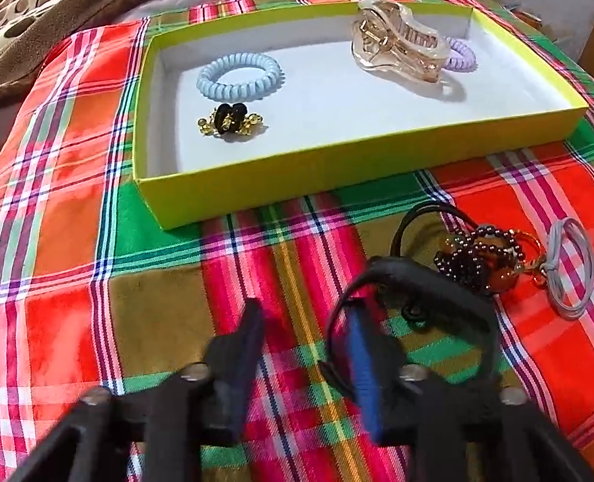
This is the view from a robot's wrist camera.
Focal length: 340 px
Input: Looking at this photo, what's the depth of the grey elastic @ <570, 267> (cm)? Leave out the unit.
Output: 13.5
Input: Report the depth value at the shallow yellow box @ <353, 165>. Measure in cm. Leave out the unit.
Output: 14.3
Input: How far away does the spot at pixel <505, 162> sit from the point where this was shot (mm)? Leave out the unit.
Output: 169
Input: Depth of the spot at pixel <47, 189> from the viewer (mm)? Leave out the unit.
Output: 163
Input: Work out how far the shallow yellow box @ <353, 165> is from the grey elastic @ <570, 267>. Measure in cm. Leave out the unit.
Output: 12.9
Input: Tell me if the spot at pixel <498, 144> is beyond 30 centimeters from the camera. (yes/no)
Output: no
